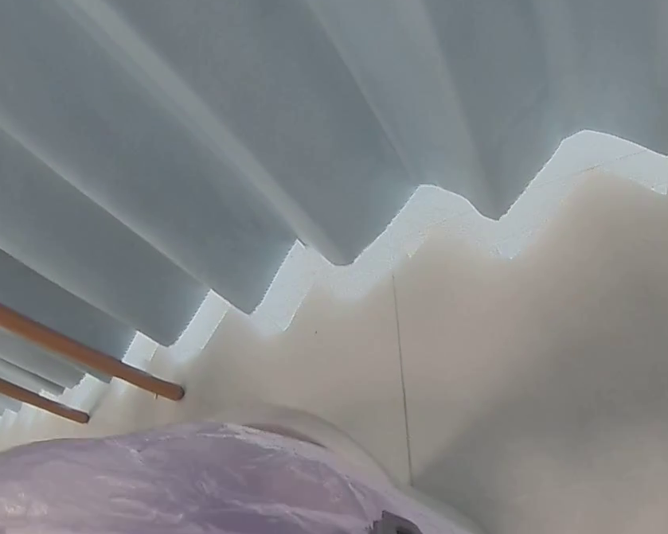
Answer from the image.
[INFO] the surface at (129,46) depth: 31.8 centimeters
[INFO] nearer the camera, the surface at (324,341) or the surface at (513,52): The surface at (513,52)
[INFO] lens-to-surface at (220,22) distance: 33.9 centimeters
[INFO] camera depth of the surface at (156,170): 47.4 centimeters
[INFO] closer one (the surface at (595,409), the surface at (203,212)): The surface at (595,409)
